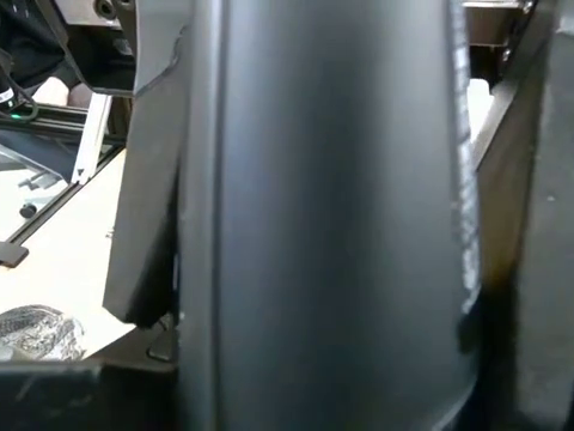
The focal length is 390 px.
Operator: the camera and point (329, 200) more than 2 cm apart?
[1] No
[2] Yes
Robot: 2
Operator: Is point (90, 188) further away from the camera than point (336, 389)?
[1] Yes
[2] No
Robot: 1
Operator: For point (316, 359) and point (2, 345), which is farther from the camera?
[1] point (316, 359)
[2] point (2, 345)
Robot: 2
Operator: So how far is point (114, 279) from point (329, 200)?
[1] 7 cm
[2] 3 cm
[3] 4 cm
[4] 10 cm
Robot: 2
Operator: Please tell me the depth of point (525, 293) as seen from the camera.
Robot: 4 cm
